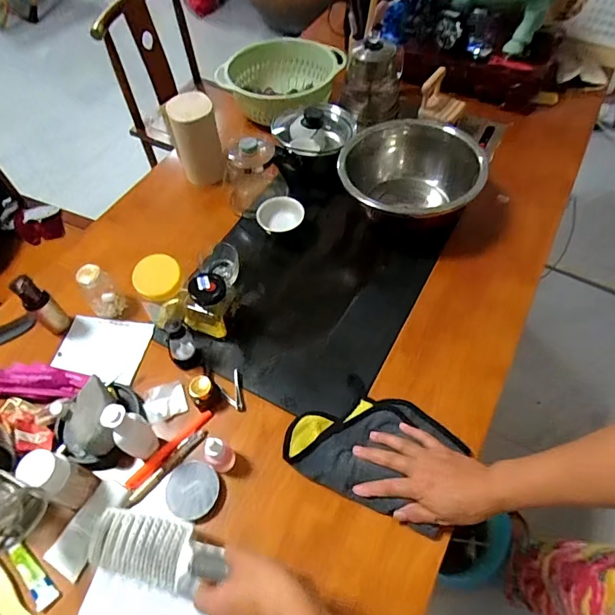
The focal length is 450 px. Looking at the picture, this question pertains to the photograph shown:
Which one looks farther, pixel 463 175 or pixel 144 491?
pixel 463 175

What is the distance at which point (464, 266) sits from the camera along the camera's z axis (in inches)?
30.27

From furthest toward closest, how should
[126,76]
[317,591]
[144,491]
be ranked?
[126,76], [144,491], [317,591]

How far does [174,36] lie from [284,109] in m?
0.901

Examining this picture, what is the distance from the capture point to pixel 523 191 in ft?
2.772

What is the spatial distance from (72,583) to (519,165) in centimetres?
119.2

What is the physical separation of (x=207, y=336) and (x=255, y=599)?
0.395 meters

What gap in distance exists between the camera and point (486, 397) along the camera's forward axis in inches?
25.07

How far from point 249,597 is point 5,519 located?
0.276 meters

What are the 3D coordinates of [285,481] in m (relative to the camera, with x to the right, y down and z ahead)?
(-0.029, 0.228, 0.589)

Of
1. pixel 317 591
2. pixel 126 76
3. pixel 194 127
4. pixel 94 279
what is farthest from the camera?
pixel 126 76

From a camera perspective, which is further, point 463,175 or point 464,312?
point 463,175

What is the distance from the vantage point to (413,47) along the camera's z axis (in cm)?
101.9

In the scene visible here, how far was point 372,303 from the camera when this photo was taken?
2.554 ft

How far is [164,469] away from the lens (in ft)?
1.966

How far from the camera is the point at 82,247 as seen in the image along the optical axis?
0.818 metres

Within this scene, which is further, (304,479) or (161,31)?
(161,31)

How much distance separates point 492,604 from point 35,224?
156.9 centimetres

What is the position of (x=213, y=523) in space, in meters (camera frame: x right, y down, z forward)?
(-0.118, 0.270, 0.562)

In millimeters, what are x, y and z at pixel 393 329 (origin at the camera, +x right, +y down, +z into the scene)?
(149, 38, 776)

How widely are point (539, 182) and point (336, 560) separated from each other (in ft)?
2.460

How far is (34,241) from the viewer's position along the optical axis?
129.2 cm

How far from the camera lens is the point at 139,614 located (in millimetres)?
511
